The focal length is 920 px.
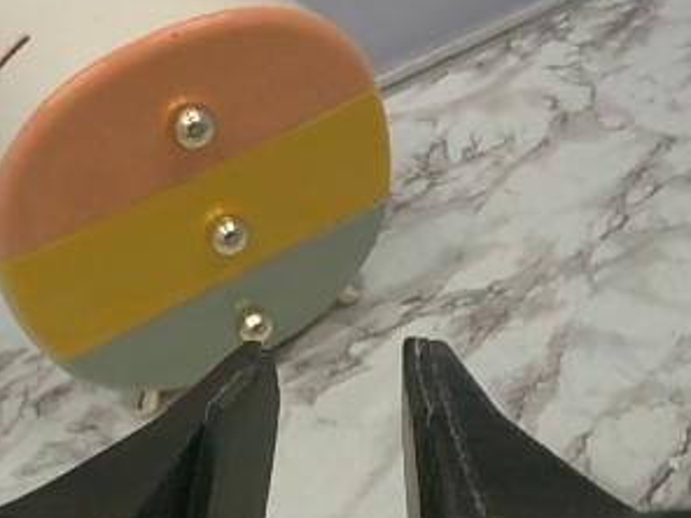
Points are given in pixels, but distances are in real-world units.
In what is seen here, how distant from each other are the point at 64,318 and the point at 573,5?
1.890 feet

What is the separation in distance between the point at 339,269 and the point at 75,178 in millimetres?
192

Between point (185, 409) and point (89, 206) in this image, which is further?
point (89, 206)

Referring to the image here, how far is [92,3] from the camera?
0.46m

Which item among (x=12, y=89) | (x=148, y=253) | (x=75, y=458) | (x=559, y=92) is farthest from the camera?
(x=559, y=92)

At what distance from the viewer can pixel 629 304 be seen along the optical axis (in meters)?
0.60

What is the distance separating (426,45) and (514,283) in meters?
0.29

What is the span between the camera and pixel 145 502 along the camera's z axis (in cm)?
8.2

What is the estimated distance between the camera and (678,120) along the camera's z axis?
72.1 cm

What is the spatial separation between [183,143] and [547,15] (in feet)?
1.66

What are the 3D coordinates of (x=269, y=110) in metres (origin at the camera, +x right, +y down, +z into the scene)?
(-0.039, -0.077, 0.476)

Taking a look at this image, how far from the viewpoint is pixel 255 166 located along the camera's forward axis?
493 mm

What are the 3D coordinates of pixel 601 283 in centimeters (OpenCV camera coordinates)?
(17.5, 1.7, 61.9)

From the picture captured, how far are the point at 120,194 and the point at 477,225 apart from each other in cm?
29.7

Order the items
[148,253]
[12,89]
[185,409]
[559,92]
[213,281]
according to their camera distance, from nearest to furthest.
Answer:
[185,409] → [12,89] → [148,253] → [213,281] → [559,92]

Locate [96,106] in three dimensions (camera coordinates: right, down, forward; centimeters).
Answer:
(-11.4, -7.0, 42.4)

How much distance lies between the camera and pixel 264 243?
0.53m

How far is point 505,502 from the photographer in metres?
0.08

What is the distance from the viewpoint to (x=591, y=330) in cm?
59.4

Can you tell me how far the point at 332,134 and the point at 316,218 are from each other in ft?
0.18

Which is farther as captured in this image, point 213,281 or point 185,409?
point 213,281

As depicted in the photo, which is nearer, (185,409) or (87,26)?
(185,409)

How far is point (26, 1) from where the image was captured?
1.567 feet
